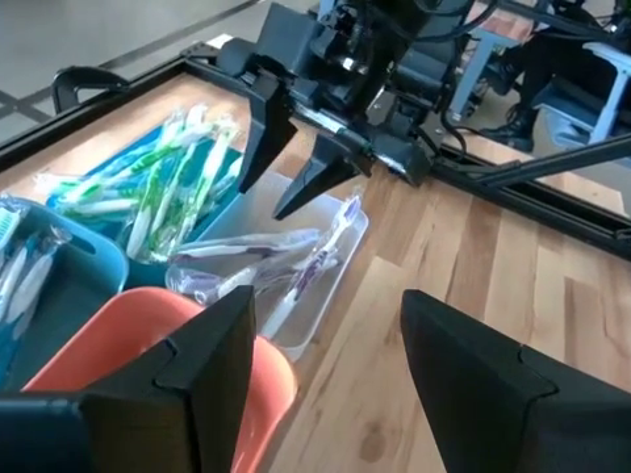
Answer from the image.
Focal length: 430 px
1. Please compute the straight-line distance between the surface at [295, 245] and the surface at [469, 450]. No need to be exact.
around 37 centimeters
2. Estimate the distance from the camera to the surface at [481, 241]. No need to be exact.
around 57 centimeters
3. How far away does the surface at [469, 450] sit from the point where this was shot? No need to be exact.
around 8 centimeters
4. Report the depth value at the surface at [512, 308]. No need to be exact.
around 49 centimeters
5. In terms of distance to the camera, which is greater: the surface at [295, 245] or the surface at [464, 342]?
the surface at [295, 245]
